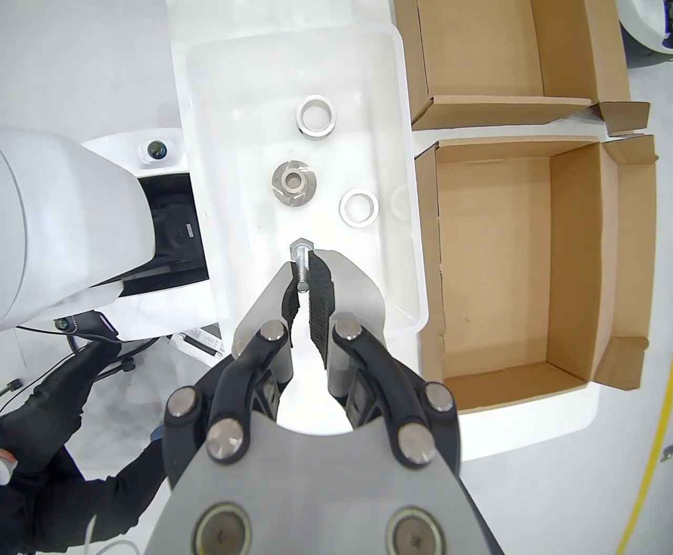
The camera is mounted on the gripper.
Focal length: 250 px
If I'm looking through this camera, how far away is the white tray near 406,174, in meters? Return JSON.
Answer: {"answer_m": 0.236}
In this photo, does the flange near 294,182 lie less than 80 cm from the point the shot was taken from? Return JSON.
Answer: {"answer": true}
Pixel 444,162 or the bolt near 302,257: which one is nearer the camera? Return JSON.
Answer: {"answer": "bolt near 302,257"}
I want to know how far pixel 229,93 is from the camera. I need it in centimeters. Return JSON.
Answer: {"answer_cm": 30.6}
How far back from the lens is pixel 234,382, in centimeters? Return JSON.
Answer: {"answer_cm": 7.1}
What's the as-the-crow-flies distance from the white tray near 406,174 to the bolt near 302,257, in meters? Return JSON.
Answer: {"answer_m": 0.163}
